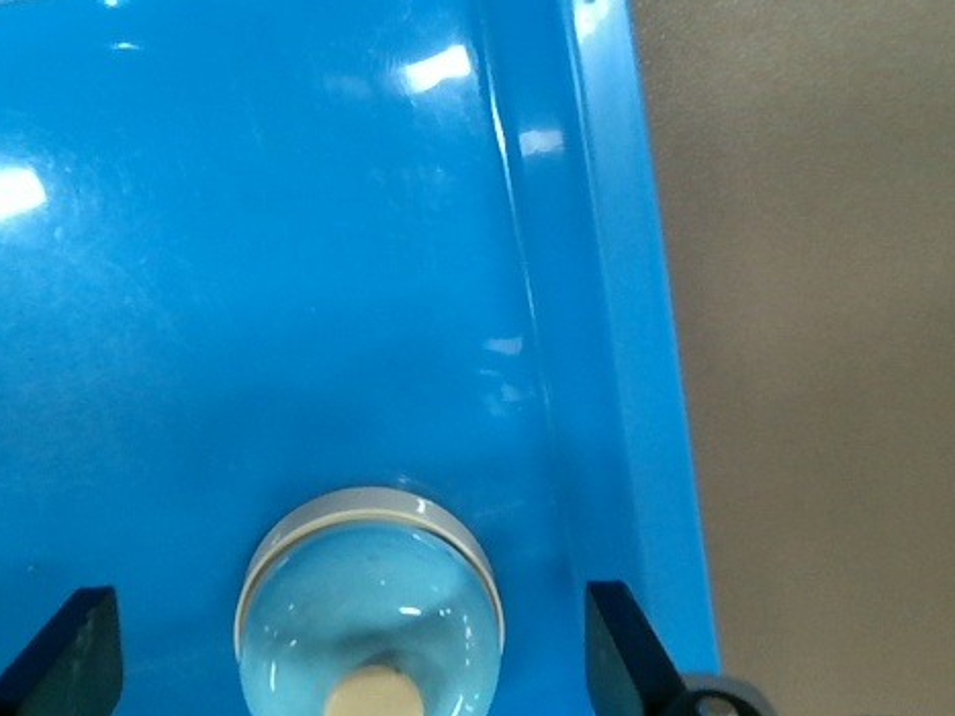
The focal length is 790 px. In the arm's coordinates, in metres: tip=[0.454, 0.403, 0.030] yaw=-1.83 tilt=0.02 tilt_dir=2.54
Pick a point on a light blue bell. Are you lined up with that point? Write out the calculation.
Light blue bell: at (369, 655)
Going straight down, the gripper lands at: (352, 592)
Offset right in the picture: about 0.004 m
Offset up in the picture: about -0.011 m
Picture right, in the arm's axes = (cos(yaw), sin(yaw)) = (cos(-1.83), sin(-1.83)) = (-0.256, -0.967)
Picture up, in the arm's axes = (-sin(yaw), cos(yaw)) = (0.967, -0.256)
Move = offset right * picture right + offset up * picture up = 0.004 * (-0.256, -0.967) + (-0.011) * (0.967, -0.256) = (-0.012, -0.001) m
Goal = tip + move = (0.454, 0.403) + (-0.012, -0.001) = (0.442, 0.402) m
Length of the move = sqrt((-0.012)^2 + (-0.001)^2) = 0.012 m
Lined up (within 0.02 m)? 0.012 < 0.02, so yes
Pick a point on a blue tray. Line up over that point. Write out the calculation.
Blue tray: at (154, 287)
Going straight down, the gripper lands at: (352, 592)
Offset right in the picture: about -0.047 m
Offset up in the picture: about 0.063 m
Picture right, in the arm's axes = (cos(yaw), sin(yaw)) = (cos(-1.83), sin(-1.83)) = (-0.256, -0.967)
Picture up, in the arm's axes = (-sin(yaw), cos(yaw)) = (0.967, -0.256)
Move = offset right * picture right + offset up * picture up = -0.047 * (-0.256, -0.967) + 0.063 * (0.967, -0.256) = (0.073, 0.029) m
Goal = tip + move = (0.454, 0.403) + (0.073, 0.029) = (0.527, 0.432) m
Length of the move = sqrt(0.073^2 + 0.029^2) = 0.079 m
Lined up to begin with (within 0.02 m)? 0.079 >= 0.02, so no
